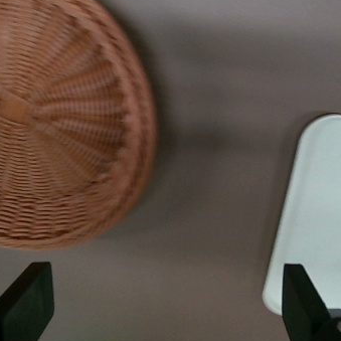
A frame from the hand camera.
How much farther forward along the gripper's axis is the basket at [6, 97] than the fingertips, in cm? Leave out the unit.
24.5
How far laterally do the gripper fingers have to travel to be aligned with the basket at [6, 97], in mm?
left 183
